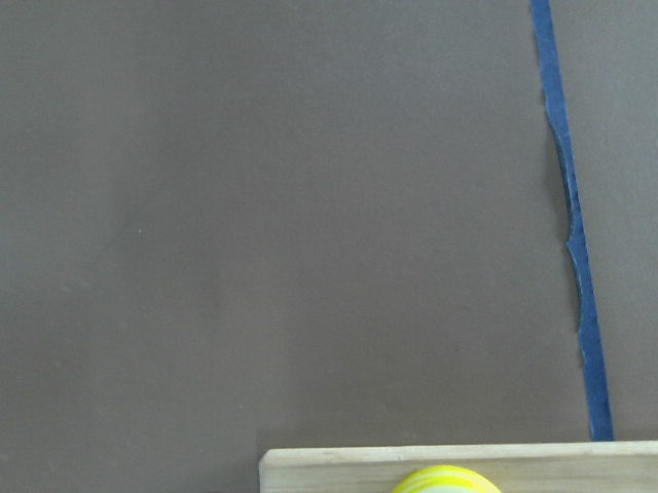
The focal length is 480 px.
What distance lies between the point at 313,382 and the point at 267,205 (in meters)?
0.093

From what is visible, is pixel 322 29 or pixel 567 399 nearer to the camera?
pixel 567 399

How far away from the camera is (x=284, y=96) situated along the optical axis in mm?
257

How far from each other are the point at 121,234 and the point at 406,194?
0.502 ft

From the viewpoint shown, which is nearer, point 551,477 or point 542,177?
point 551,477

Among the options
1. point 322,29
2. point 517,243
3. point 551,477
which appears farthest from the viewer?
point 322,29

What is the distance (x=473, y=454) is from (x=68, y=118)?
27.4cm

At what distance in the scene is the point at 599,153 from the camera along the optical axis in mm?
238

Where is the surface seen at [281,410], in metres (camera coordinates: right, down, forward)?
(-0.024, 0.082, 0.236)

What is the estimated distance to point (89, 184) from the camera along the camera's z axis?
261mm

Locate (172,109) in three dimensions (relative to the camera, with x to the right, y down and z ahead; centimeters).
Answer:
(-8.7, -7.5, 26.2)

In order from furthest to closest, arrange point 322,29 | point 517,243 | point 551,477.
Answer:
1. point 322,29
2. point 517,243
3. point 551,477

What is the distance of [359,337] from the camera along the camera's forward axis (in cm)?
23.7

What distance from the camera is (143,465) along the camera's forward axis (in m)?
0.239

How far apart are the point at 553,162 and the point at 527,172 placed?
0.53 inches

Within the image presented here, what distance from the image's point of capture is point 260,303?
0.244m

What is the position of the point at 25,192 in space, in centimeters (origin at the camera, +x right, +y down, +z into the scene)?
(-17.0, -2.9, 26.4)

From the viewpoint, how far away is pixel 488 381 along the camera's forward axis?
0.752ft

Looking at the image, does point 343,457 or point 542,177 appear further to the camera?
point 542,177

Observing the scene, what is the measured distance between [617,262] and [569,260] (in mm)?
23

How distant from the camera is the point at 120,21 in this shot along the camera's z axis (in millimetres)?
272

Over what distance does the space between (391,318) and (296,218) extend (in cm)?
7.1

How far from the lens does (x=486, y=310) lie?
0.233 m
